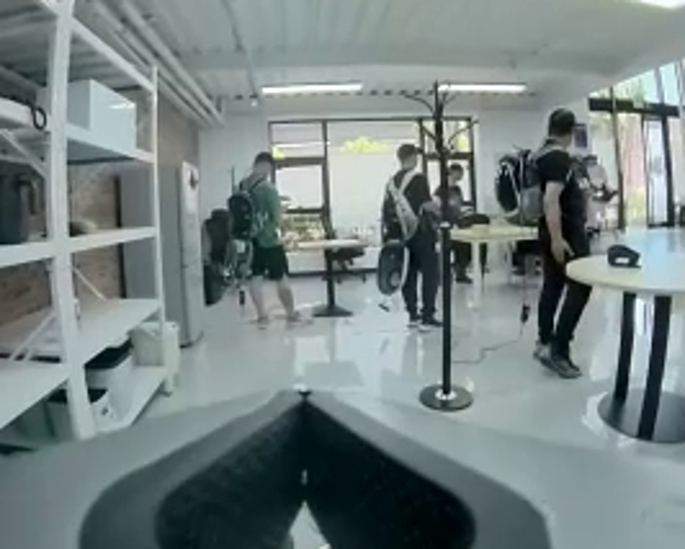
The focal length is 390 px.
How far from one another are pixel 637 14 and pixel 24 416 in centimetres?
531.6

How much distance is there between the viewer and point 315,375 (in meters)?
2.457

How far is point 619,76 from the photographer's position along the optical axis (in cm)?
396.9

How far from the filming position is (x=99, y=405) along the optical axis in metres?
1.273

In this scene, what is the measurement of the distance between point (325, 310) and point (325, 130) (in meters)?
2.174

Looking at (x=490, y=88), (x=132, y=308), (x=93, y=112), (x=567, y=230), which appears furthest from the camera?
(x=490, y=88)

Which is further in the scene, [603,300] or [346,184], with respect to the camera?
[346,184]

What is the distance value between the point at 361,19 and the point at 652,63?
3.599 m

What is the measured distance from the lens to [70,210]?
1.895 metres

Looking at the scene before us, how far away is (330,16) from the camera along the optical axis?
9.888ft

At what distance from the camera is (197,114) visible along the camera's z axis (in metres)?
4.403

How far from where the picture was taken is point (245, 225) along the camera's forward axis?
3.298 metres

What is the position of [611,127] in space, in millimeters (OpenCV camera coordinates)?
(3560, -1808, 4391)

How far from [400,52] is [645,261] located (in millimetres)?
3242

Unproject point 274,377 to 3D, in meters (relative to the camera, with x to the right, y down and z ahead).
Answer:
(-0.420, 0.653, 2.415)

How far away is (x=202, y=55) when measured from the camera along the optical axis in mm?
3568

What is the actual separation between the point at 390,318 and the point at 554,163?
2041 mm

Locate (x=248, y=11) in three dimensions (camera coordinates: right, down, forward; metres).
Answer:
(-0.777, -2.233, 2.802)

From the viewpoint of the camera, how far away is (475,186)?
4.643 metres

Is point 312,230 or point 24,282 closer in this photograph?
point 24,282

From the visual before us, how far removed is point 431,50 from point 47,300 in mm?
4184

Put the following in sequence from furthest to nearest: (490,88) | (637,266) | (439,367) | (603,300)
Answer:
(490,88) > (603,300) > (439,367) > (637,266)

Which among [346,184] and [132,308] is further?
[346,184]
